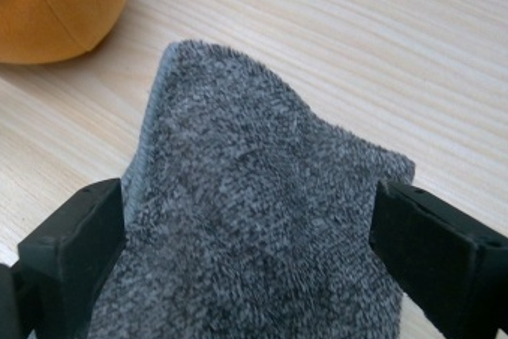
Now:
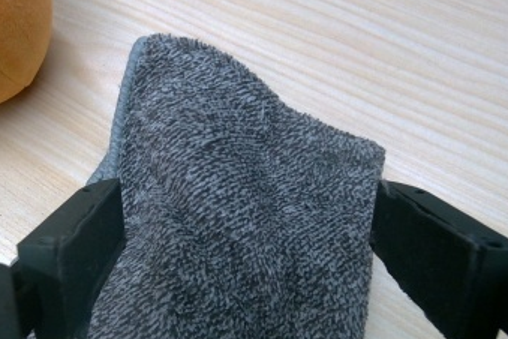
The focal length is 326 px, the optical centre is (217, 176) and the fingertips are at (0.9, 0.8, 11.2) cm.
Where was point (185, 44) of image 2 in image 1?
[217, 51]
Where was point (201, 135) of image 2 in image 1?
[235, 146]
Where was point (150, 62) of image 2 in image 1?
[182, 68]
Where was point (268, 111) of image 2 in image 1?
[301, 123]
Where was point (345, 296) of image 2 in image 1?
[378, 314]
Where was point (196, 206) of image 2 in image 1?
[229, 218]
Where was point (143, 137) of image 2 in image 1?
[172, 145]
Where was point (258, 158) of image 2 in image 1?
[290, 170]
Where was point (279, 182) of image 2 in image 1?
[309, 194]
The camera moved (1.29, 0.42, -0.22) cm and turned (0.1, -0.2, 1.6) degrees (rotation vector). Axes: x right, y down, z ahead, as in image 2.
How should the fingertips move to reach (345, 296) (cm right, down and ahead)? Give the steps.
Same point in image 1: (378, 314)
Lens distortion: small
Without the rotation = (378, 314) rotated by (-0.1, 0.2, -1.6) degrees = (383, 310)
Parallax in x = 383 - 345 = 38 px
Pixels from centre = 383 - 217 = 166 px
Depth = (focal length * move right - pixels from centre * move ahead) / parallax = (326 * 1.29 - 166 * (-0.22)) / 38 = (420.54 - (-36.52)) / 38 = 457.06 / 38 = 12.0 cm
Right of the camera = (x - centre x) * depth / focal length = (345 - 217) * 12.0 / 326 = 4.7 cm
Down from the camera = (y - centre y) * depth / focal length = (296 - 176) * 12.0 / 326 = 4.4 cm
Offset = (right, down, depth) - fingertips = (4.7, 4.4, 12.0) - (0.9, 0.8, 11.2) = (3.8, 3.6, 0.8) cm
Is that point where the fingertips would close? no
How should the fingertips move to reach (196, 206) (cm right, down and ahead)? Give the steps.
Same point in image 1: (229, 218)
Lens distortion: small
Without the rotation = (229, 218) rotated by (-0.1, 0.2, -1.6) degrees = (231, 218)
Parallax in x = 231 - 196 = 35 px
Pixels from centre = 231 - 217 = 14 px
Depth = (focal length * move right - pixels from centre * move ahead) / parallax = (326 * 1.29 - 14 * (-0.22)) / 35 = (420.54 - (-3.08)) / 35 = 423.62 / 35 = 12.1 cm
Right of the camera = (x - centre x) * depth / focal length = (196 - 217) * 12.1 / 326 = -0.8 cm
Down from the camera = (y - centre y) * depth / focal length = (206 - 176) * 12.1 / 326 = 1.1 cm
Offset = (right, down, depth) - fingertips = (-0.8, 1.1, 12.1) - (0.9, 0.8, 11.2) = (-1.7, 0.3, 0.9) cm
Is that point where the fingertips would close? maybe
